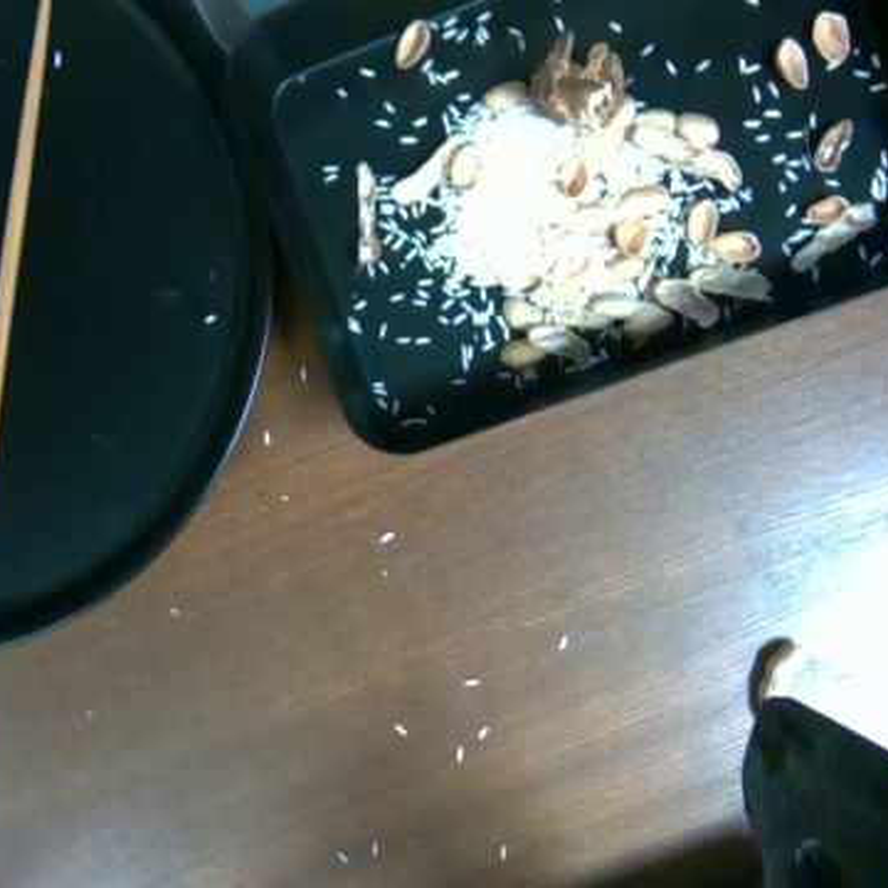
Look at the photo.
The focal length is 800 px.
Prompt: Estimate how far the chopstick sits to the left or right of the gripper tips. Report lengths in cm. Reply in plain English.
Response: Approximately 16.8 centimeters left.

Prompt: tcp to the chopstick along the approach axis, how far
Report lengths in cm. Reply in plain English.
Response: Estimated 30.3 centimeters.

